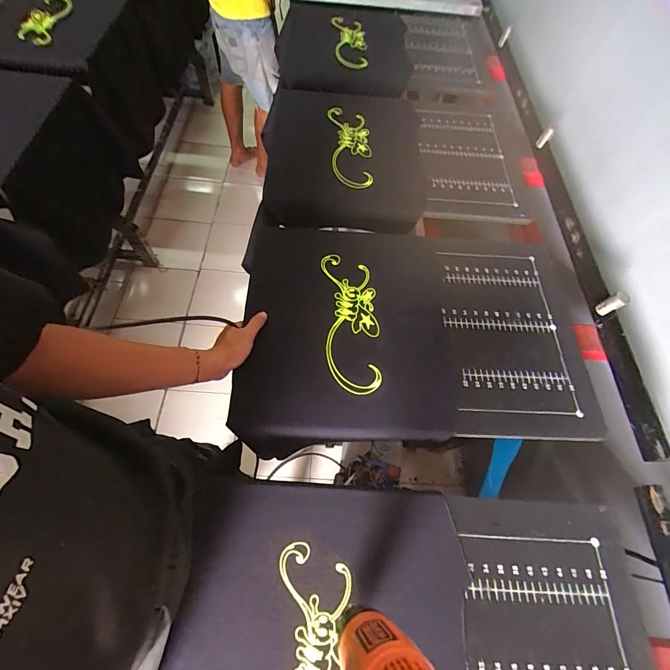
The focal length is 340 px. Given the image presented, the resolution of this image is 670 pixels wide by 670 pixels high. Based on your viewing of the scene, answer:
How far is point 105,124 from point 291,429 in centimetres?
124.0

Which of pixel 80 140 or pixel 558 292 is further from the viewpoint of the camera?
pixel 80 140

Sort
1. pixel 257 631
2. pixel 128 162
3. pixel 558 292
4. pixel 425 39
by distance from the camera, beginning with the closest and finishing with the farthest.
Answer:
1. pixel 257 631
2. pixel 558 292
3. pixel 425 39
4. pixel 128 162

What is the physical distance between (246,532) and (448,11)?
1.539 metres

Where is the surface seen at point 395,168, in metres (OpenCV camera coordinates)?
(0.142, -0.393, 0.814)

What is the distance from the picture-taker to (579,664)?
42.0 centimetres

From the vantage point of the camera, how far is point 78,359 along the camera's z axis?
0.409 m

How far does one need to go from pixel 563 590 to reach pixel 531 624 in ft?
0.208

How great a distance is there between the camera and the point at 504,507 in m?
0.489

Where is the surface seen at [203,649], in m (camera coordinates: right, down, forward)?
(-0.153, 0.364, 0.396)

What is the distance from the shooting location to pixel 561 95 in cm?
94.6

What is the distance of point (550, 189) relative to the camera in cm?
83.4

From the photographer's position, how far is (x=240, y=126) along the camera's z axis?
2.364 metres

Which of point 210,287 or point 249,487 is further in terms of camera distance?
point 210,287

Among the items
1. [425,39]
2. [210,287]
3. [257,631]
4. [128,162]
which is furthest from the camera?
[210,287]

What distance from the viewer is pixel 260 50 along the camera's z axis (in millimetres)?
1493

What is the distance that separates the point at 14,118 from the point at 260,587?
1481mm

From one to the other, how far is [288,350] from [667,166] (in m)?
0.753

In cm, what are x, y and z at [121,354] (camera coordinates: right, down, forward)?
(-27.8, 2.6, 44.4)

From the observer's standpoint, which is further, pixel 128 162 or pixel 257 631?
pixel 128 162

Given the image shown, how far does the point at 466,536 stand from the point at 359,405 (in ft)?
0.752

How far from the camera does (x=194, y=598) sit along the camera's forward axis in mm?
412

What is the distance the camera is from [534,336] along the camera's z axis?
2.033ft
